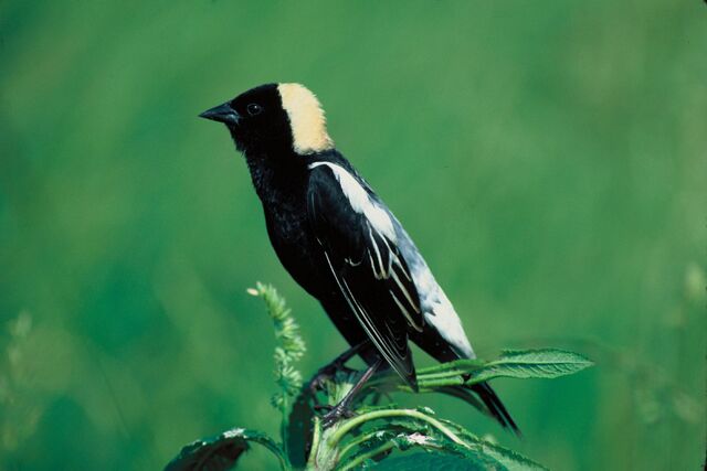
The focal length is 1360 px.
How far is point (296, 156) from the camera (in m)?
0.56
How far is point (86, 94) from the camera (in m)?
0.62
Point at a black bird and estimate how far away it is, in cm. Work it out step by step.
Position in the image: (343, 239)
Endpoints: (243, 94), (512, 428)
Span in pixels = √((512 − 243)² + (428 − 94)²) = 429 px
Physical span ≈ 17.2 cm
Depth = focal length × physical span ÷ span in pixels = 1360 × 17.2 ÷ 429 = 54.5 cm
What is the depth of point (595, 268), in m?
0.71
